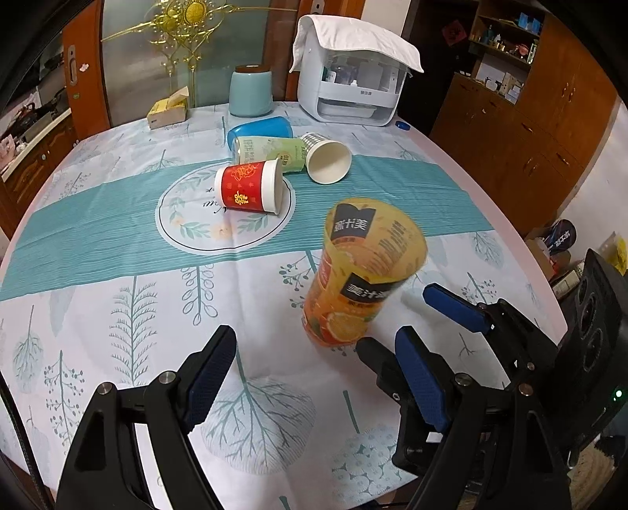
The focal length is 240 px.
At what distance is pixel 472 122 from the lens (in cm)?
138.1

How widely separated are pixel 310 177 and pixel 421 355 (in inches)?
13.37

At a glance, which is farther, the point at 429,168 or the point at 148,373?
the point at 429,168

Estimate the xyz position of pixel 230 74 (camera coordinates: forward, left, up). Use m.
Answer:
(0.532, 0.251, 0.586)

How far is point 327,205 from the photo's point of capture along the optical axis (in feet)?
1.10

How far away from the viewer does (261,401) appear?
177 millimetres

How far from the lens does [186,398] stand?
2.44 inches

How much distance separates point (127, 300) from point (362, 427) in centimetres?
26.5

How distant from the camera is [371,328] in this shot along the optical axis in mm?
234

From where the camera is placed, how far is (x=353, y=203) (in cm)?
15.3

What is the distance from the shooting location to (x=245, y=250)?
267 millimetres

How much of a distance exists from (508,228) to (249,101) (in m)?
0.68

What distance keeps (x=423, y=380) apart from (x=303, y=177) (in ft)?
1.15

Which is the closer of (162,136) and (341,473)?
(341,473)

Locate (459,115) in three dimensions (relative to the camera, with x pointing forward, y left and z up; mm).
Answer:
(1485, -1254, 1297)

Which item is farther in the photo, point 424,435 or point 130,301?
point 130,301

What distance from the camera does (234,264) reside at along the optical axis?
25.4 cm

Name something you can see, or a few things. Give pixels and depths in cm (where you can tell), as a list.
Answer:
- red cup (250, 186): 26.1 cm
- green cup (274, 153)
- pale blue canister (250, 90): 44.6 cm
- white paper cup (326, 158): 34.6 cm
- orange juice-print cup (353, 283): 13.5 cm
- blue cup (261, 131)
